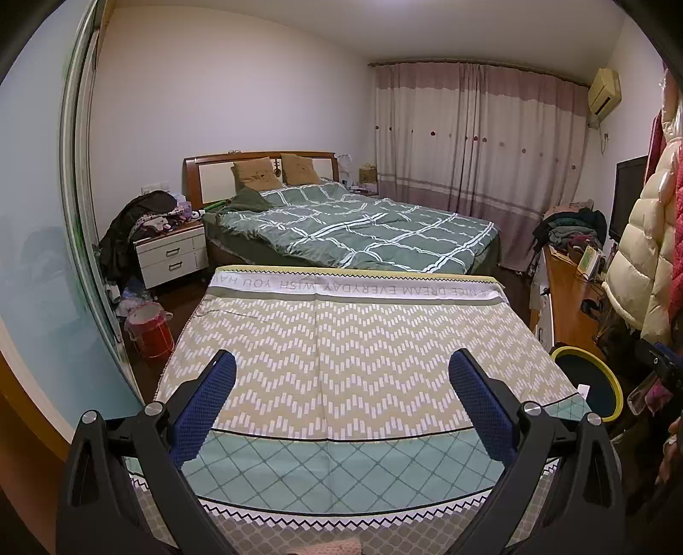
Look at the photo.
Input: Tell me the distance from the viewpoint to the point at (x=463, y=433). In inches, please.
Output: 9.5
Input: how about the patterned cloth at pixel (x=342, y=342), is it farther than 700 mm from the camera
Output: No
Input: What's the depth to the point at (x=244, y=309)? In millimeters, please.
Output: 444
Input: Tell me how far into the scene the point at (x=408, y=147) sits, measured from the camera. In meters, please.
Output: 3.108
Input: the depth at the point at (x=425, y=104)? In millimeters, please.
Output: 2719
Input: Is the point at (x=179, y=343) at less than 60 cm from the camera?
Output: Yes
